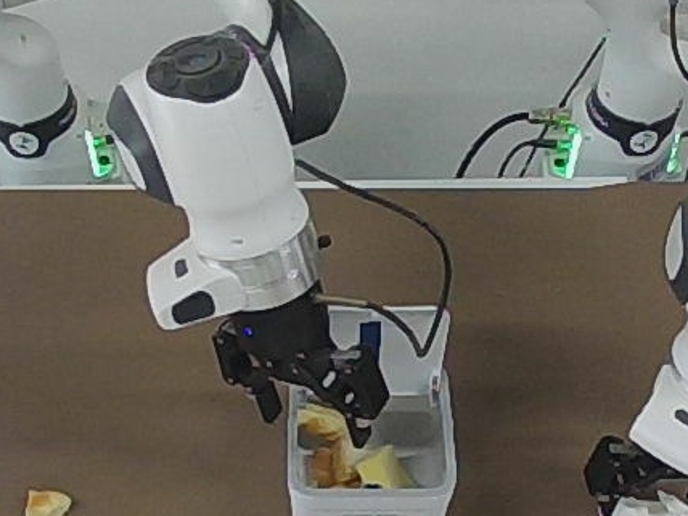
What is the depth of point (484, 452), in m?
1.02
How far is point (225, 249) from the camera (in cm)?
68.3
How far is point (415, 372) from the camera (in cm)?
93.3
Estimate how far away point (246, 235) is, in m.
0.68
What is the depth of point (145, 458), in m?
1.01
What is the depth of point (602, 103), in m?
1.32
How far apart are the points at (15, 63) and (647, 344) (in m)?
0.82
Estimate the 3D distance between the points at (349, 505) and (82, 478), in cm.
29.2
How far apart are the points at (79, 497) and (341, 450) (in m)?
0.27
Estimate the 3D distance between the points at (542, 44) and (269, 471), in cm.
119.8
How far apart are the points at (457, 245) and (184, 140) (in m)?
0.61
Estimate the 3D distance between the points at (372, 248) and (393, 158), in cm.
91.5
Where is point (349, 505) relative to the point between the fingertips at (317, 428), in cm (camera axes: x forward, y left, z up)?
1.9, -2.8, -7.0
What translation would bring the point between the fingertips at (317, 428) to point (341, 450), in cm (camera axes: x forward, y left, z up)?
10.9, -2.1, -2.8
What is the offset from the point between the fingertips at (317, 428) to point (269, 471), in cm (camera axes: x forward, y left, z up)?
14.0, 5.2, -5.1
